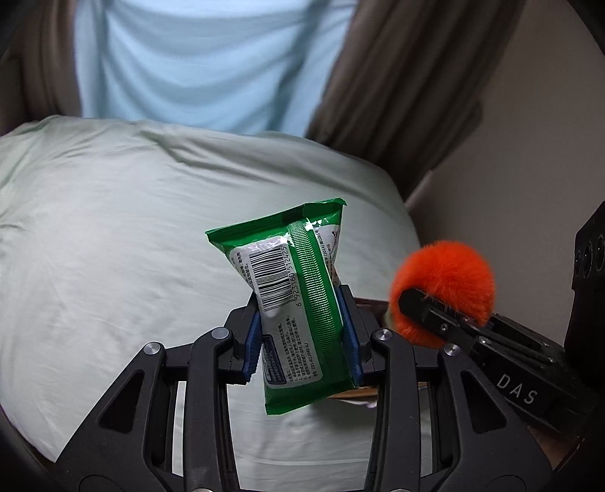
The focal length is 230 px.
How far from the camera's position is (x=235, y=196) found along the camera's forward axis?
0.56 meters

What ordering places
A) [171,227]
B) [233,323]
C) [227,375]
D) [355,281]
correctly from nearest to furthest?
[227,375]
[233,323]
[171,227]
[355,281]

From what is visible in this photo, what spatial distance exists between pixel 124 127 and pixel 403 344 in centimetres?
94.3

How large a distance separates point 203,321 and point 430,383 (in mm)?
395

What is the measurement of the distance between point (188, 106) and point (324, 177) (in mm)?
647

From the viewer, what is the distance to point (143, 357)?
0.06m

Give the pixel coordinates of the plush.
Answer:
(446, 280)

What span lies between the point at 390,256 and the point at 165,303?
21.91 inches

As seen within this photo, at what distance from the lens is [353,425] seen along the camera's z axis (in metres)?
0.33

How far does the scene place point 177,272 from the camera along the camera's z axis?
40.9 centimetres

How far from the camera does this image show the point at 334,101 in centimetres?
62.5

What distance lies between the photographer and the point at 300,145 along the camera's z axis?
2.314 feet

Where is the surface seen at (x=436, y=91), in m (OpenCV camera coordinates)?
(0.478, -0.519, 0.587)

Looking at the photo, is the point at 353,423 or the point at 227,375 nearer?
the point at 227,375

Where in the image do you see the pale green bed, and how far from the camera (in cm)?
(114,227), 40.0 cm

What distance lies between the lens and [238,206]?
550 millimetres

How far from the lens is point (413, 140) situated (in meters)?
0.76

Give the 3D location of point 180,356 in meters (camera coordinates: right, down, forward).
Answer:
(-0.045, 0.045, 0.071)

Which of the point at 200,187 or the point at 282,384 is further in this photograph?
the point at 200,187

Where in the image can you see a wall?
(511, 170)
